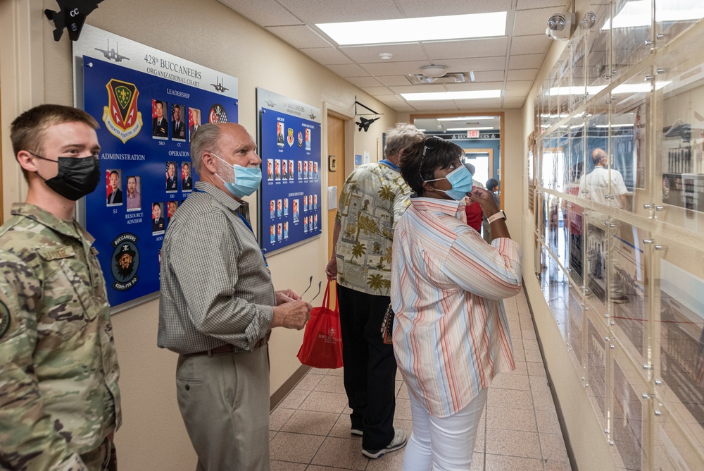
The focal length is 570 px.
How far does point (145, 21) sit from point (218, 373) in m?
1.55

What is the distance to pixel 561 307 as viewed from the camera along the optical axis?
124 inches

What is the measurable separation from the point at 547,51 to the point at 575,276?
8.11ft

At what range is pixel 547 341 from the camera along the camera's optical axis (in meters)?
4.25

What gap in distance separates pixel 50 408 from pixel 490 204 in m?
1.50

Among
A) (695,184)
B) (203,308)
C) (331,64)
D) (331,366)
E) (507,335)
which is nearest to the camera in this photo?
(695,184)

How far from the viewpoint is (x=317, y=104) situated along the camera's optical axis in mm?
4781

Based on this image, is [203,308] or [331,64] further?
[331,64]

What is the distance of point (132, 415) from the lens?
2340 mm

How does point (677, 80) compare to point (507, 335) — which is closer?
point (677, 80)

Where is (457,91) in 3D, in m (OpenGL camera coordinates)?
(1.23, 1.68, -6.60)

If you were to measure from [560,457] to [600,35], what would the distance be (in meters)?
2.16

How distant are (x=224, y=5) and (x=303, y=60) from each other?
1.33 m

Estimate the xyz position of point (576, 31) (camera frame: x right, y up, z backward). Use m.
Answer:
(1.06, 0.96, -2.67)

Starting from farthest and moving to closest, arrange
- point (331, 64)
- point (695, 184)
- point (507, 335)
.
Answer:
point (331, 64) > point (507, 335) > point (695, 184)

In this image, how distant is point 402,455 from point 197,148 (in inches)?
80.6

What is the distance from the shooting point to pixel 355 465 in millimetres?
2977

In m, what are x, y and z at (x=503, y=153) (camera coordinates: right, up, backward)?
(2.35, 1.27, -8.78)

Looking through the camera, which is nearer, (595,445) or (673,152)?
(673,152)

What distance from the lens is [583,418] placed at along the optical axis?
8.44ft

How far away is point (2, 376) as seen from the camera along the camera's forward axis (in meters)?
1.18

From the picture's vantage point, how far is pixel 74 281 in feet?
4.58

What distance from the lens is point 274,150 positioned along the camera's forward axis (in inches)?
148
